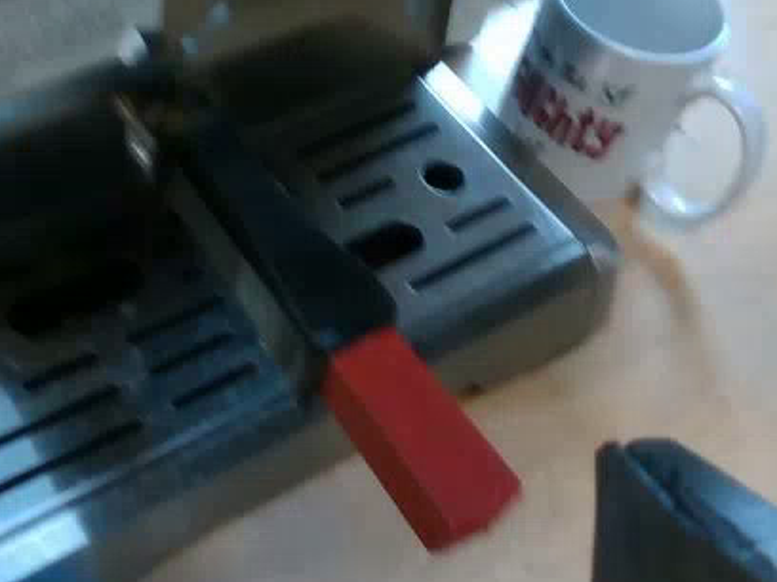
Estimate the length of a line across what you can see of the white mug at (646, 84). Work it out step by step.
Physical size: about 10.7 cm
Opposite edges: (529, 39), (764, 129)
Size in the image = sqrt((764 - 529)^2 + (129 - 39)^2) = 252 px
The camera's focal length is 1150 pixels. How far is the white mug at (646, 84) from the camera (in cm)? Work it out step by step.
Depth = focal length * physical size / size in the image = 1150 * 10.7 / 252 = 48.8 cm
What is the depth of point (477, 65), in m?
0.613
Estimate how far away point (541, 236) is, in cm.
46.8
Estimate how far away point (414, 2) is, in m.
0.488
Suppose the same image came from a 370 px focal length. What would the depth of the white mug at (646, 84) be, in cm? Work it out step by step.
Depth = focal length * physical size / size in the image = 370 * 10.7 / 252 = 15.7 cm
